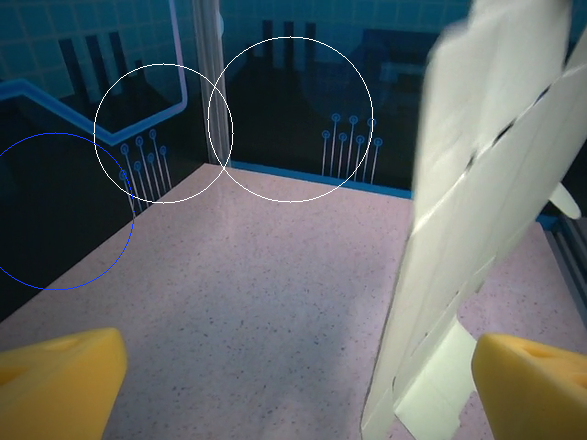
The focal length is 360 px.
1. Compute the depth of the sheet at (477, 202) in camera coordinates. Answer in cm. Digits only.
14.3
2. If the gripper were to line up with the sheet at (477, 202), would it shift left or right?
right
